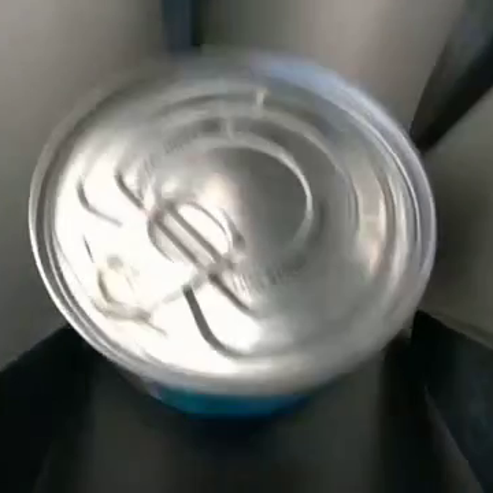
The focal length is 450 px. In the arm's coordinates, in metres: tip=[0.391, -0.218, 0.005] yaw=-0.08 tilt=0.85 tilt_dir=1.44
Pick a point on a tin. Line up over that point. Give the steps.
Tin: at (233, 225)
Where the gripper would land: (250, 328)
Offset right in the image ≈ -0.007 m
Offset up in the image ≈ 0.010 m
Image right, in the arm's axes = (cos(yaw), sin(yaw)) = (cos(-0.08), sin(-0.08)) = (0.997, -0.080)
Image up, in the arm's axes = (-sin(yaw), cos(yaw)) = (0.080, 0.997)
Move = offset right × image right + offset up × image up = -0.007 × (0.997, -0.080) + 0.010 × (0.080, 0.997) = (-0.006, 0.011) m
Target = tip + move = (0.391, -0.218) + (-0.006, 0.011) = (0.385, -0.207) m
Length of the move = √((-0.006)² + 0.011²) = 0.013 m
Already lined up (within 0.02 m)? 0.013 < 0.02, so yes
